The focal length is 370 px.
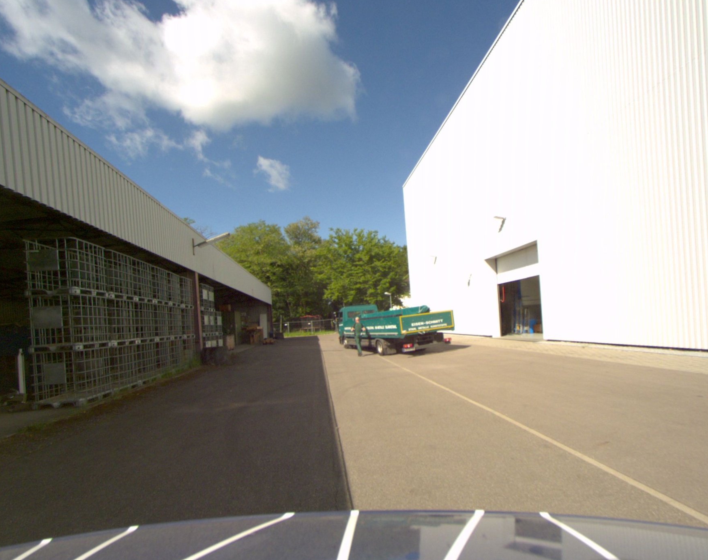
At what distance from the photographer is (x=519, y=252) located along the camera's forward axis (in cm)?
1845

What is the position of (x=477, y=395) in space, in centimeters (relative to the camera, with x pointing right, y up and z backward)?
(261, -245, -759)

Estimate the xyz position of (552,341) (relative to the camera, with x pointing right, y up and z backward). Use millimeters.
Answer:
(8098, -2524, -14906)

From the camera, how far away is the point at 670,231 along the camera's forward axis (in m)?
9.98

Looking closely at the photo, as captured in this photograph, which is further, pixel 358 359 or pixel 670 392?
pixel 358 359

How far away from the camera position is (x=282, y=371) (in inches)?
498

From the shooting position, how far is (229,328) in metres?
27.1

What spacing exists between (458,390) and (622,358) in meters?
5.54

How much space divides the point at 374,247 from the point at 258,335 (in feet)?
81.0

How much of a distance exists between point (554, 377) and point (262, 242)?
47.0 m

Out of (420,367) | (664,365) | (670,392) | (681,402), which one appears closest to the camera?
(681,402)

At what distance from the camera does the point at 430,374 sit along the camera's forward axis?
1088cm

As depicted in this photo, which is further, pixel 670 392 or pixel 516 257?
pixel 516 257

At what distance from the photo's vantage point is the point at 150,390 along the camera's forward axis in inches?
389

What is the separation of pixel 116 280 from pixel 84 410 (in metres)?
3.37

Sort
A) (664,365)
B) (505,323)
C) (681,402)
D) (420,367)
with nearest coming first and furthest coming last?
(681,402)
(664,365)
(420,367)
(505,323)

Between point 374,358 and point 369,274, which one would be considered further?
point 369,274

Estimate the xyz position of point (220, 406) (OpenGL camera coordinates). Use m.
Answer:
(-2.89, -2.71, -7.66)

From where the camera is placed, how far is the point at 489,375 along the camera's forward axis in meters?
9.69

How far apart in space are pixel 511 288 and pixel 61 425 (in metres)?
23.0

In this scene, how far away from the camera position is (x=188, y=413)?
719 cm

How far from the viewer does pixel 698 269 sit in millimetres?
9258

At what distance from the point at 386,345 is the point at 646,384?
399 inches
